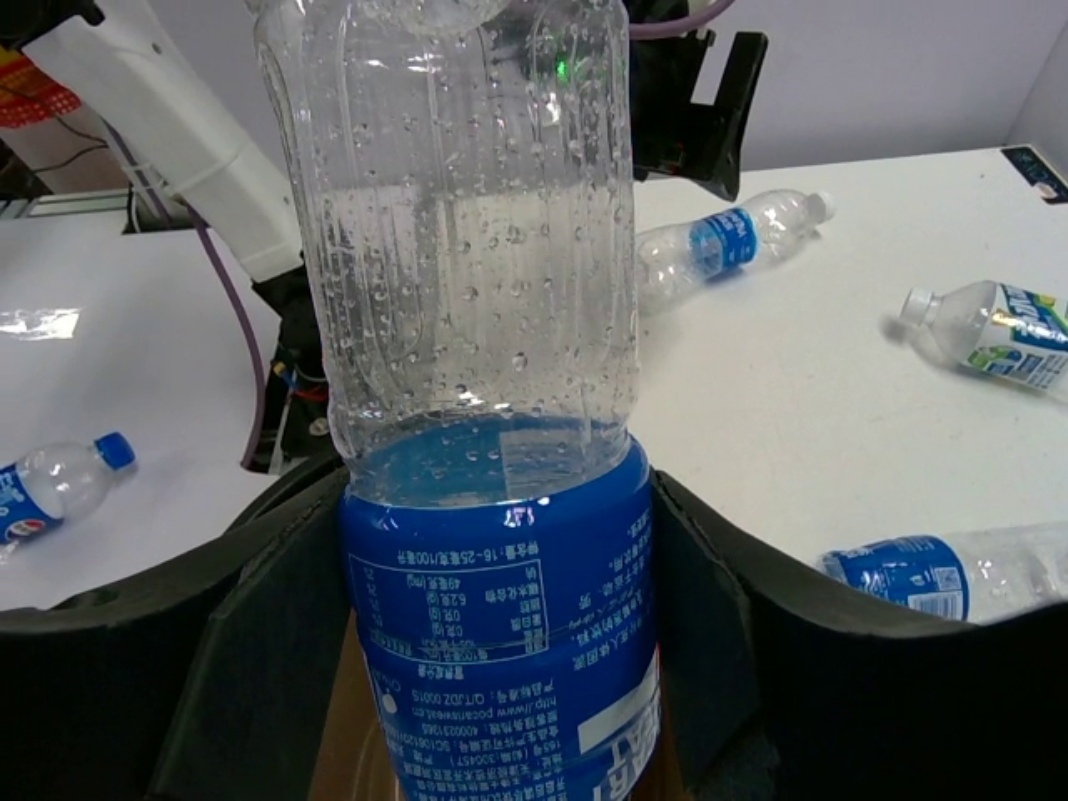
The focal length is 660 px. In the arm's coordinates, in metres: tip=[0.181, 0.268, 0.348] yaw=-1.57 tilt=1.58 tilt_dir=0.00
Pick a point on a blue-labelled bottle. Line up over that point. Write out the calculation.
Blue-labelled bottle: pixel (458, 132)
Where the gripper would land: (506, 483)
Offset right in the picture ≈ -0.001 m
Offset up in the picture ≈ 0.013 m
Picture right, in the arm's axes = (cos(yaw), sin(yaw)) = (cos(-1.57), sin(-1.57)) = (0.001, -1.000)
Picture up, in the arm's axes = (-sin(yaw), cos(yaw)) = (1.000, 0.001)
Move = offset right × picture right + offset up × picture up = -0.001 × (0.001, -1.000) + 0.013 × (1.000, 0.001) = (0.013, 0.001) m
Goal = tip + move = (0.181, 0.268) + (0.013, 0.001) = (0.194, 0.269) m
Distance to move = √(0.013² + 0.001²) = 0.013 m
Lined up before the move (within 0.02 m)? 0.013 < 0.02, so yes
